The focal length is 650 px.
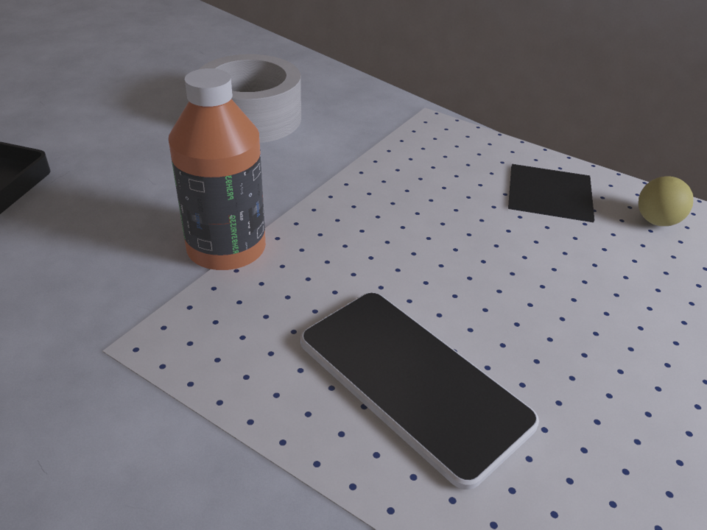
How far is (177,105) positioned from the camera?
700 mm

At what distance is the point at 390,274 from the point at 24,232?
297 millimetres

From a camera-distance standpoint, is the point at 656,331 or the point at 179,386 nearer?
the point at 179,386

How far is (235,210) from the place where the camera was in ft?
1.531

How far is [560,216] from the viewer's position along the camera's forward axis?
569mm

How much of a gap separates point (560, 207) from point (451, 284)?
150 millimetres

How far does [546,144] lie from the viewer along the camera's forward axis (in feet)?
3.049

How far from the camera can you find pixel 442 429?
38.6 centimetres

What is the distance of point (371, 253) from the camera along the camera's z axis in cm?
52.2

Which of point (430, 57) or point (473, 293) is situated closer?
point (473, 293)

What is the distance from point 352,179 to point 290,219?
0.083 metres

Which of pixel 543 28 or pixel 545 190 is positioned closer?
pixel 545 190

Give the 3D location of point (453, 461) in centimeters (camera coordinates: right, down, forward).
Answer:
(5.7, 11.2, 37.0)

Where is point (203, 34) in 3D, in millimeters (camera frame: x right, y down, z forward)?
(-196, -301, 851)

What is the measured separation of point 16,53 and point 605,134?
74.8 cm

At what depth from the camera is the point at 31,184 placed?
57.1 centimetres

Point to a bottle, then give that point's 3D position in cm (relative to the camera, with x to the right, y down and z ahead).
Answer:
(218, 175), at (-9.2, -6.1, 44.4)

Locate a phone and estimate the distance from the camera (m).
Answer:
(421, 389), 0.409 m

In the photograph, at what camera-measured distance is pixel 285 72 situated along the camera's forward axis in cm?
66.5
